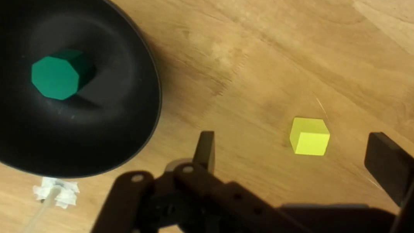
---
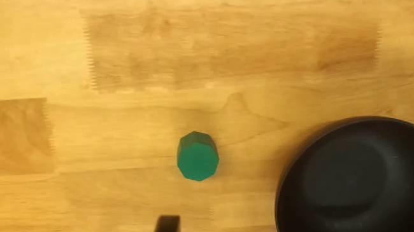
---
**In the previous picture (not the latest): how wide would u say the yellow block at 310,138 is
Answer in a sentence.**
My estimate is 43 millimeters.

